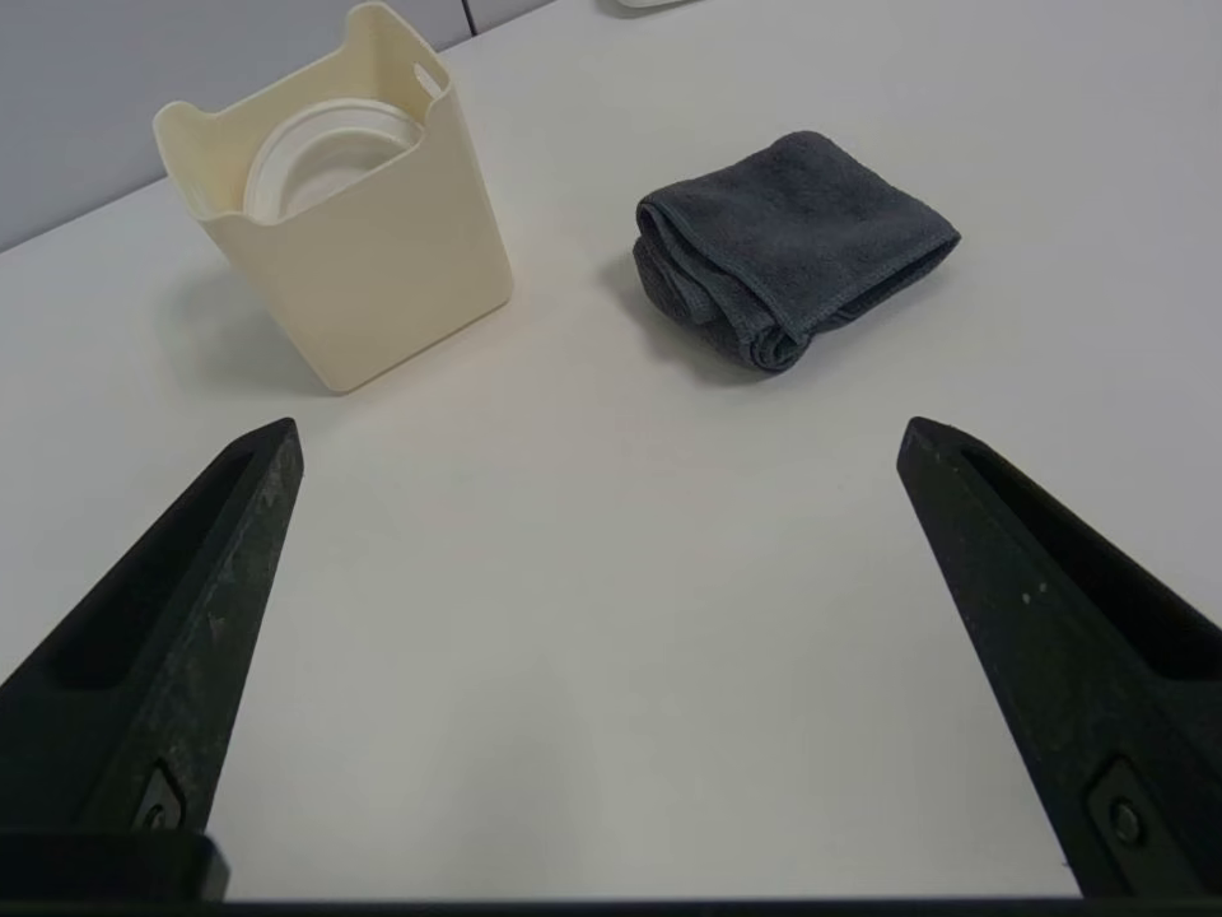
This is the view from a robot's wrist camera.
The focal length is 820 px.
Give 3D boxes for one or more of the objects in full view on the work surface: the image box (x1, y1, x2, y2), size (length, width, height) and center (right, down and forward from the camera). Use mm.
- dark gray towel: [634, 131, 960, 372], [114, 92, 50], [76, -89, 373] mm

